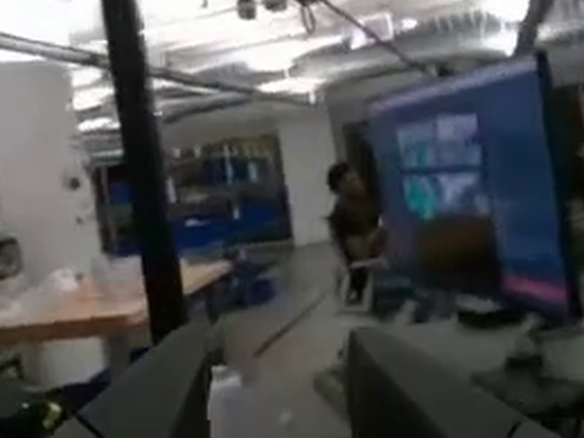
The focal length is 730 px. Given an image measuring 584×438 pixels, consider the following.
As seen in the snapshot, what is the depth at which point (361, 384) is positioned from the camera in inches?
4.12

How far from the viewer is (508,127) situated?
1.222 meters

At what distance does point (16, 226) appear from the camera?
11.313ft

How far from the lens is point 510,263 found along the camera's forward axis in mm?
1282

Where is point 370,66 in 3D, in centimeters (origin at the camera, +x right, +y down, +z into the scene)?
(50.0, -100.6, 497.6)

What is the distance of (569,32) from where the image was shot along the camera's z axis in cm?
496.5

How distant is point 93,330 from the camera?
2.298m

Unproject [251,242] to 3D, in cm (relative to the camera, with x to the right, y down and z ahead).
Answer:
(-29.0, 16.1, 495.0)

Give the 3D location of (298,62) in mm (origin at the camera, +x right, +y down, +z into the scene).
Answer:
(26, -1040, 4937)

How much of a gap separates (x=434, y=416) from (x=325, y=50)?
16.377 ft

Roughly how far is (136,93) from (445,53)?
14.858 ft

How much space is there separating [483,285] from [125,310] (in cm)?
138.5

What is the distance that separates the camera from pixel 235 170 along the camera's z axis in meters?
4.939

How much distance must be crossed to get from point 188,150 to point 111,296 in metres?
2.492

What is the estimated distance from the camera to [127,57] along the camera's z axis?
2.358 feet

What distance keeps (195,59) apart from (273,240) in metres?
1.317

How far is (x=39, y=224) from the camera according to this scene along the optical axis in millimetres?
3506

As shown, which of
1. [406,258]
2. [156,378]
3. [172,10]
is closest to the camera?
[156,378]

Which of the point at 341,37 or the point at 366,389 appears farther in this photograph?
the point at 341,37

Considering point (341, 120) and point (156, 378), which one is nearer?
point (156, 378)

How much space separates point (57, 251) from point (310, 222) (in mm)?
1929

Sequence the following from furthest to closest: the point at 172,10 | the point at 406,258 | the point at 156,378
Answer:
the point at 172,10, the point at 406,258, the point at 156,378

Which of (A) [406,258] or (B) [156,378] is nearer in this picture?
(B) [156,378]
